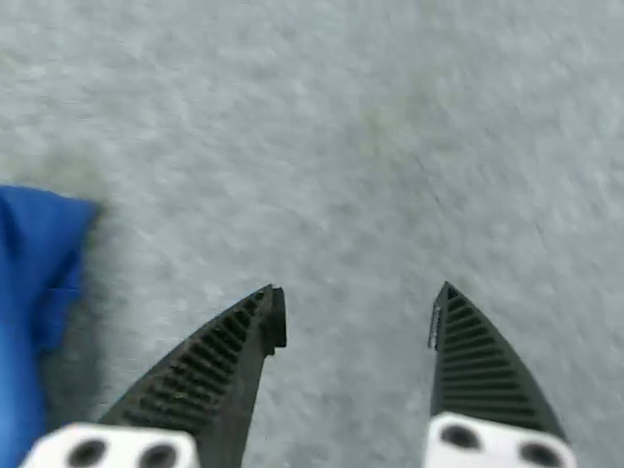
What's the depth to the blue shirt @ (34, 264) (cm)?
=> 19.2
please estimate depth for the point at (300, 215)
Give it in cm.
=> 21.8
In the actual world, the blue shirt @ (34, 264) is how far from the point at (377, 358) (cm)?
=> 16.0
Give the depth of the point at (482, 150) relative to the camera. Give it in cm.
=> 23.1
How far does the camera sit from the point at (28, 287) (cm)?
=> 19.0
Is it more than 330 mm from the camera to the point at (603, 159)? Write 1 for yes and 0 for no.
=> 0
